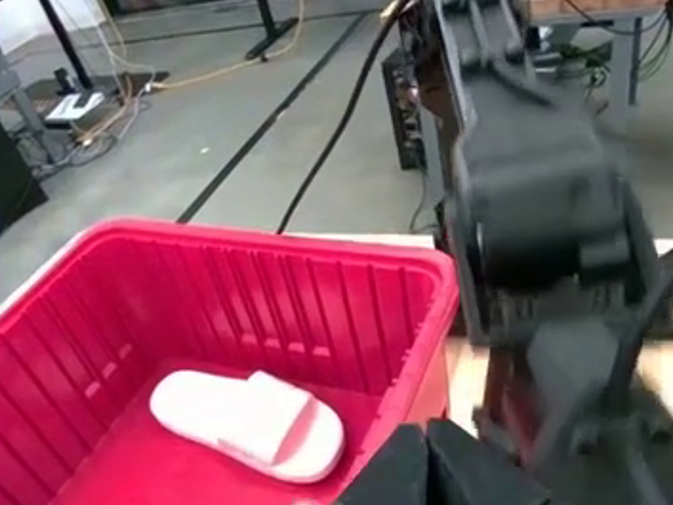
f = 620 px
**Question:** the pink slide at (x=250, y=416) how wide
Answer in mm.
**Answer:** About 96mm across.

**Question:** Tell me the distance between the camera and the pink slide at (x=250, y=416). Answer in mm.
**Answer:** 653mm from the camera.

